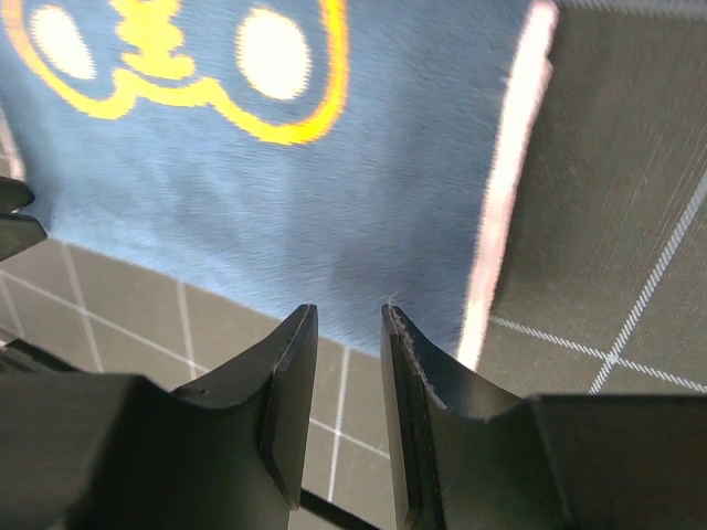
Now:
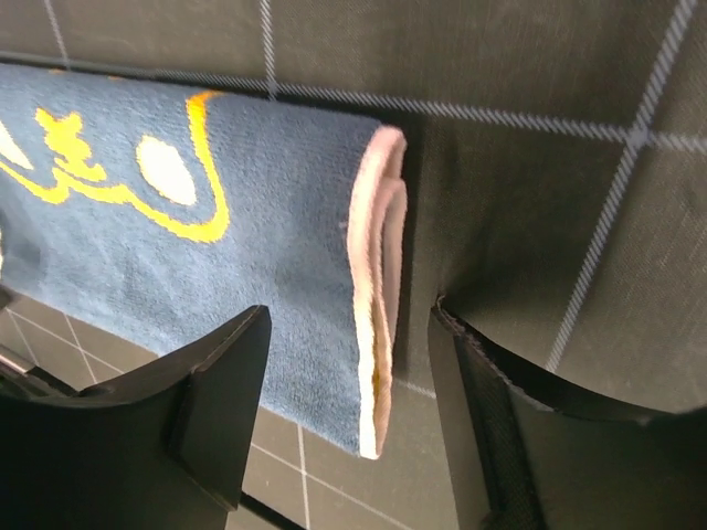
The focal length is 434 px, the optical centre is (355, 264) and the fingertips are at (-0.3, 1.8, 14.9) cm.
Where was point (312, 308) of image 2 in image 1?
[425, 209]
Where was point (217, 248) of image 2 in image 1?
[314, 149]
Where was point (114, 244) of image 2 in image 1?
[174, 161]
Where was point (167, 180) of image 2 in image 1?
[268, 68]
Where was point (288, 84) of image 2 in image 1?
out of view
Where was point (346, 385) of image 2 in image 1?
[445, 306]
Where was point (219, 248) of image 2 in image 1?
[318, 148]
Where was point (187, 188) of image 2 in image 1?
[295, 73]
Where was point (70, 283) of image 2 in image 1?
[106, 213]
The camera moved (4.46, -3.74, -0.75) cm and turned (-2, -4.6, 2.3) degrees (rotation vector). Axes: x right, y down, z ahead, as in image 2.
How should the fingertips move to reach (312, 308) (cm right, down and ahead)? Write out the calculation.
Match in image 1: (425, 209)
Lens distortion: small
With the camera's turn undone = (425, 209) rotated by (2, 4.6, -2.3) degrees = (459, 189)
Parallax in x = 459 − 312 = 147 px
Pixels from centre = 459 − 355 = 104 px
Depth = (focal length × move right − pixels from centre × move ahead) ÷ parallax = (434 × 4.46 − 104 × (-0.75)) ÷ 147 = (1935.64 − (-78)) ÷ 147 = 2013.64 ÷ 147 = 13.7 cm
Right of the camera = (x − centre x) × depth ÷ focal length = (312 − 355) × 13.7 ÷ 434 = -1.4 cm
Down from the camera = (y − centre y) × depth ÷ focal length = (308 − 264) × 13.7 ÷ 434 = 1.4 cm
Offset = (right, down, depth) − fingertips = (-1.4, 1.4, 13.7) − (-0.3, 1.8, 14.9) = (-1.1, -0.4, -1.2) cm
Between the fingers? maybe
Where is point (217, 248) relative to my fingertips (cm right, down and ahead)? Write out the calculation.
Match in image 1: (314, 149)
Lens distortion: small
With the camera's turn undone = (314, 149) rotated by (2, 4.6, -2.3) degrees = (344, 134)
Parallax in x = 344 − 217 = 127 px
Pixels from centre = 344 − 355 = -11 px
Depth = (focal length × move right − pixels from centre × move ahead) ÷ parallax = (434 × 4.46 − (-11) × (-0.75)) ÷ 127 = (1935.64 − 8.25) ÷ 127 = 1927.39 ÷ 127 = 15.2 cm
Right of the camera = (x − centre x) × depth ÷ focal length = (217 − 355) × 15.2 ÷ 434 = -4.8 cm
Down from the camera = (y − centre y) × depth ÷ focal length = (248 − 264) × 15.2 ÷ 434 = -0.6 cm
Offset = (right, down, depth) − fingertips = (-4.8, -0.6, 15.2) − (-0.3, 1.8, 14.9) = (-4.5, -2.4, 0.3) cm
Between the fingers? no
